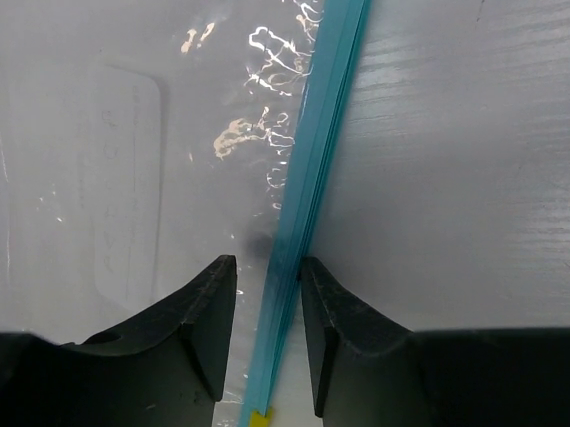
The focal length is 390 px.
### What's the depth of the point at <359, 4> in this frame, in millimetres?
113 millimetres

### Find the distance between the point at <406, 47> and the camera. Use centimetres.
11.3 centimetres

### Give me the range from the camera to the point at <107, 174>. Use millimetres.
170 millimetres

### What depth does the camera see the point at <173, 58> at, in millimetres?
140 millimetres

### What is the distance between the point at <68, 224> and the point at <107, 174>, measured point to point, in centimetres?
4.1 centimetres

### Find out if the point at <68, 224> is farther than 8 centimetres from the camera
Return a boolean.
true

